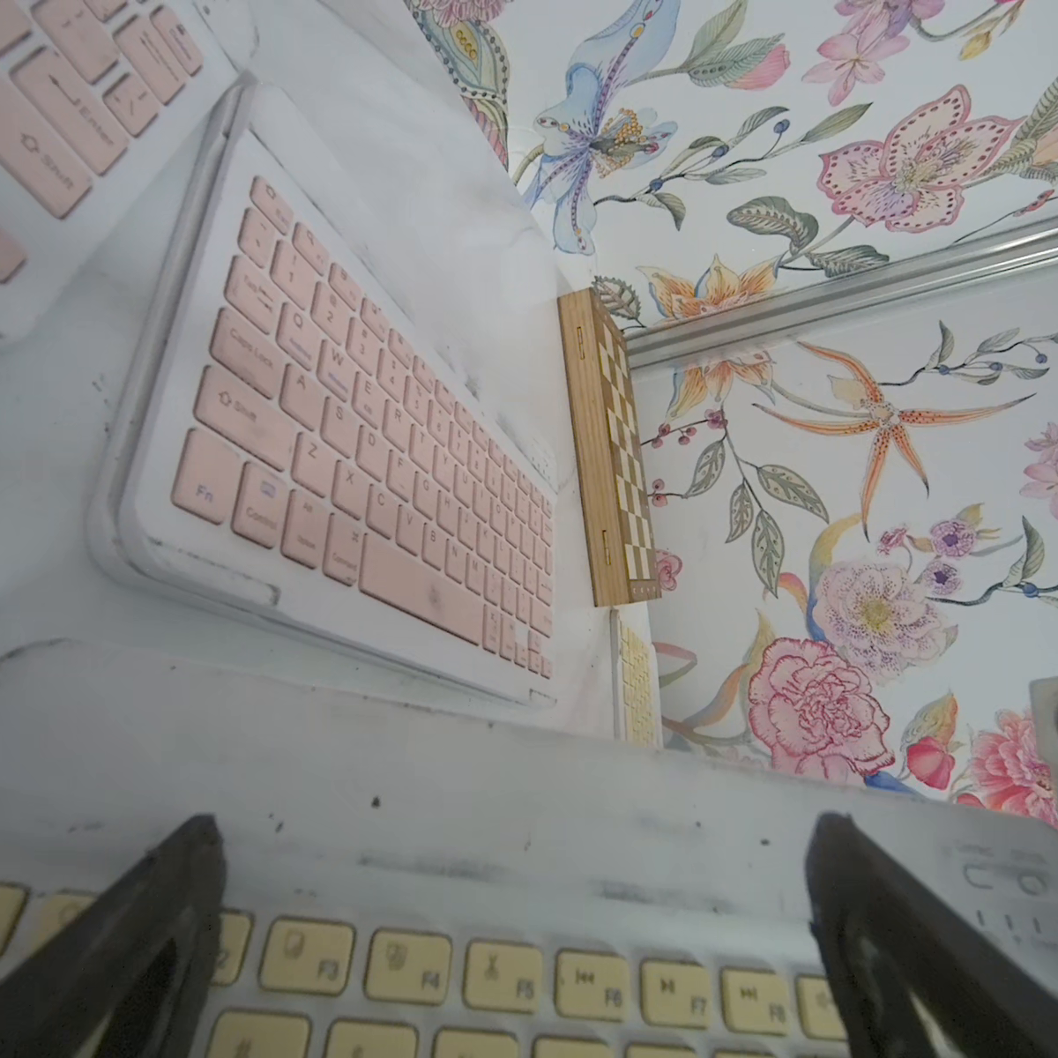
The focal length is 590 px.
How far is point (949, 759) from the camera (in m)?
0.574
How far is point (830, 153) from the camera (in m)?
0.506
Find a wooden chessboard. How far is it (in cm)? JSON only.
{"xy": [595, 350], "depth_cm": 47.4}
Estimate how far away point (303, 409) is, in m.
0.173
